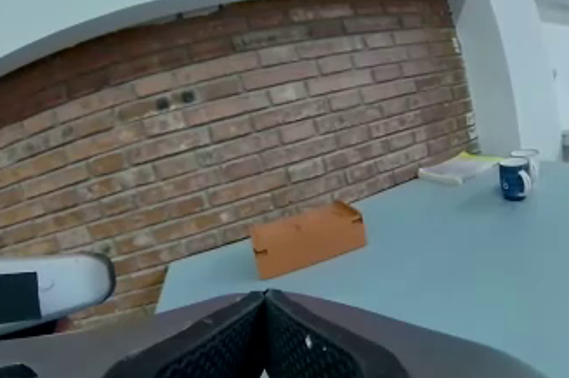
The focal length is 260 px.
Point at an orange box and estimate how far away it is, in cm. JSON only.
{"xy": [311, 238], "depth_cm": 52.2}
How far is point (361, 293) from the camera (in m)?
0.402
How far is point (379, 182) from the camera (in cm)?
83.3
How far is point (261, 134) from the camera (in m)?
0.747
